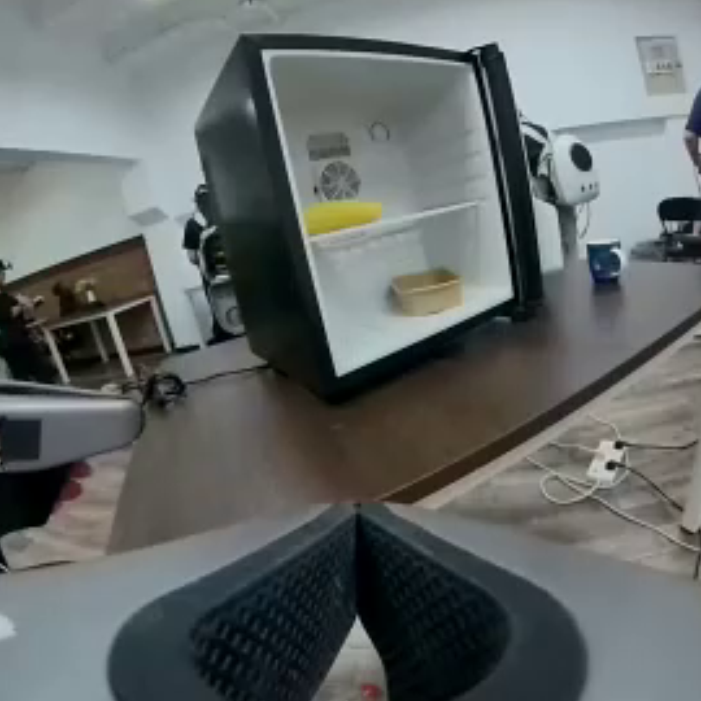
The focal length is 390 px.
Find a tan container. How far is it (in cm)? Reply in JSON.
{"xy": [429, 292], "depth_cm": 65.0}
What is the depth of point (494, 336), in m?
0.659
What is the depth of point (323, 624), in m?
0.084
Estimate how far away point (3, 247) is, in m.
3.612
